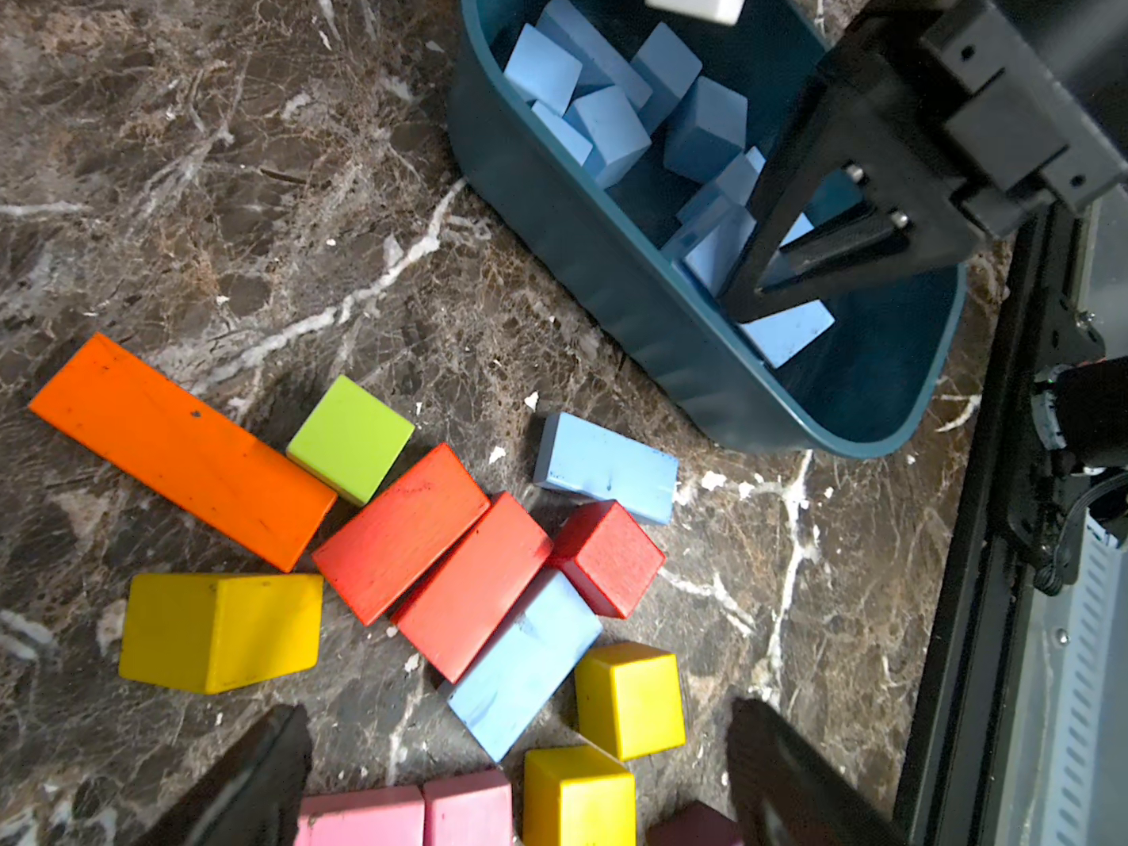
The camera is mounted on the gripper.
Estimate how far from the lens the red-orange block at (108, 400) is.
163 mm
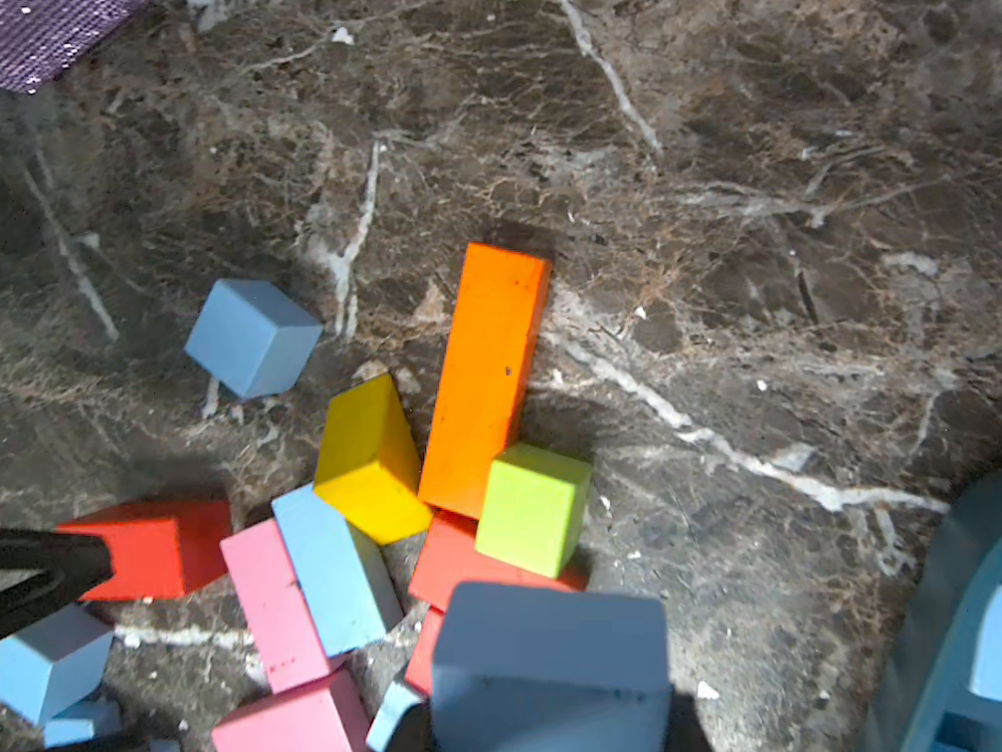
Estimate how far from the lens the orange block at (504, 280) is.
230 mm
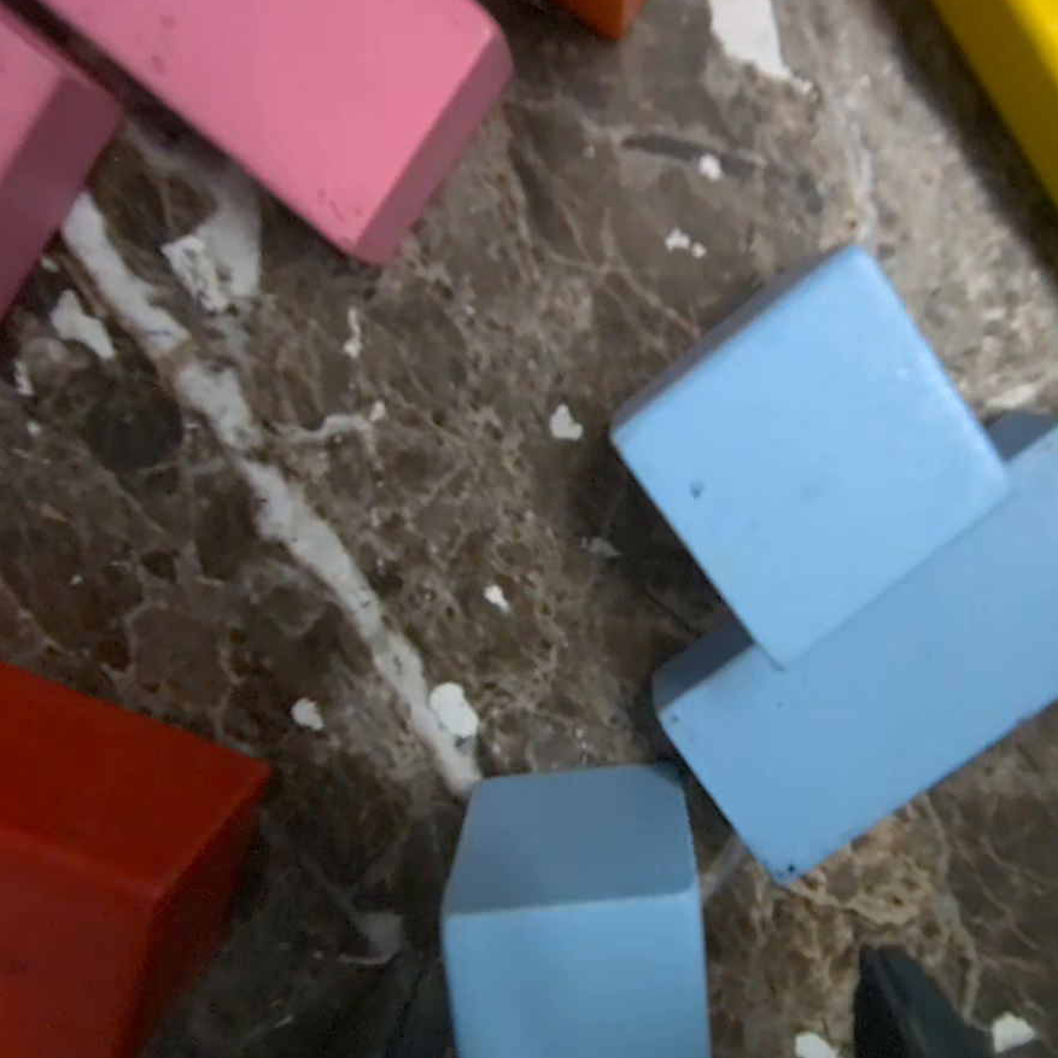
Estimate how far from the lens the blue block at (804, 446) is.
80 mm
